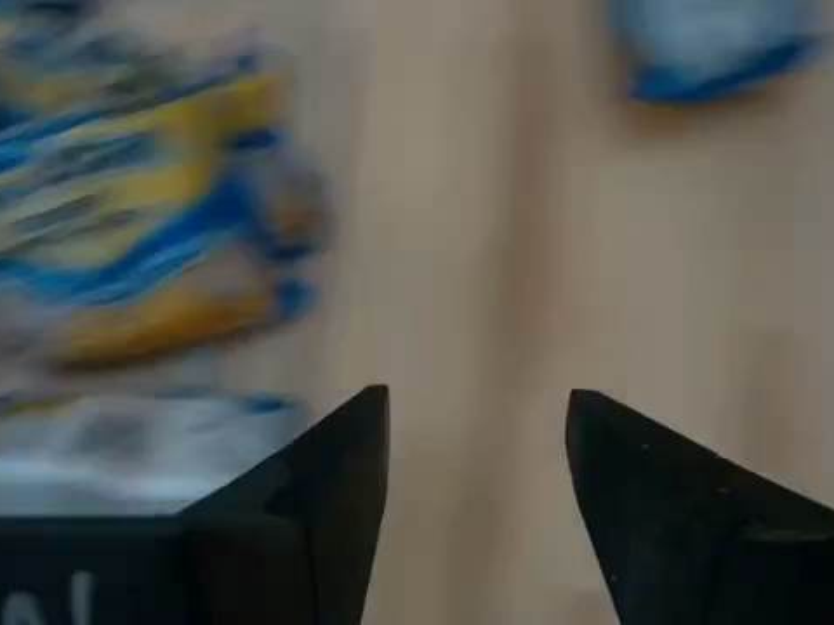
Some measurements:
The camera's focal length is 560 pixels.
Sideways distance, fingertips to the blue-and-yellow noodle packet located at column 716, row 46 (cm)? right 13.8
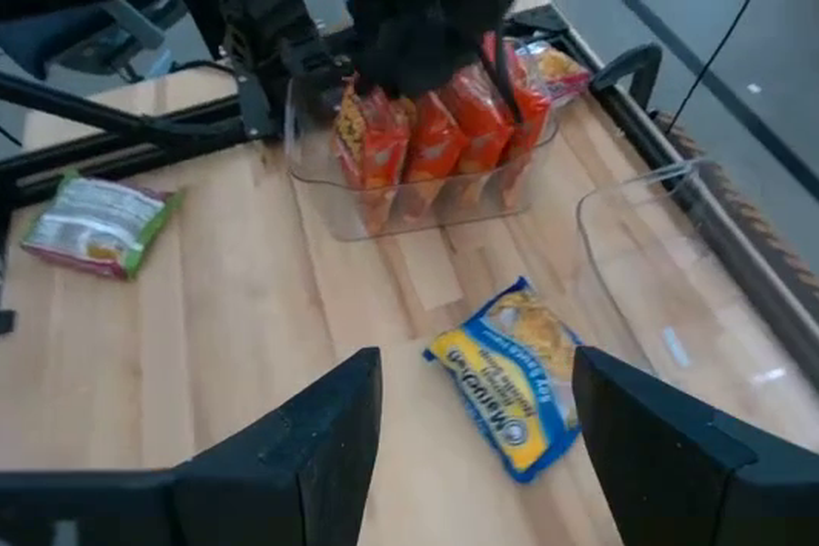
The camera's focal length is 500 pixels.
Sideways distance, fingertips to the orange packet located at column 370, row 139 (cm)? left 7.0
